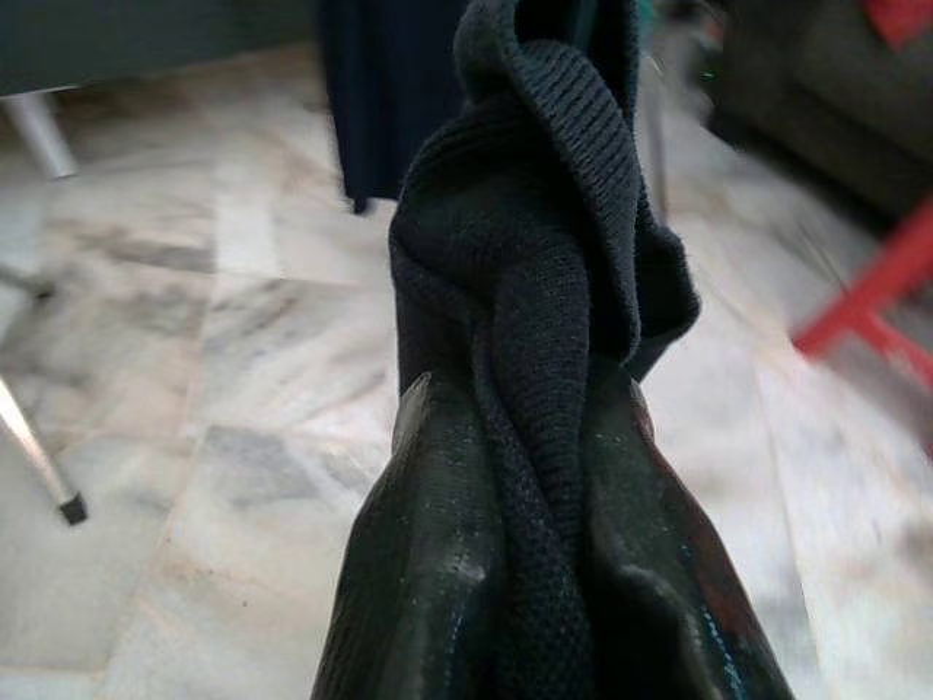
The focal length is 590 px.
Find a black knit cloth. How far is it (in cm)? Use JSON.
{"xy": [535, 263], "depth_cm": 7.3}
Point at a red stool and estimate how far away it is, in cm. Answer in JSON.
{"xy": [906, 266], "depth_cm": 91.2}
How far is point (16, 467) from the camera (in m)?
0.80
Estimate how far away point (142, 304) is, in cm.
99.1
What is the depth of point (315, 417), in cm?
89.4
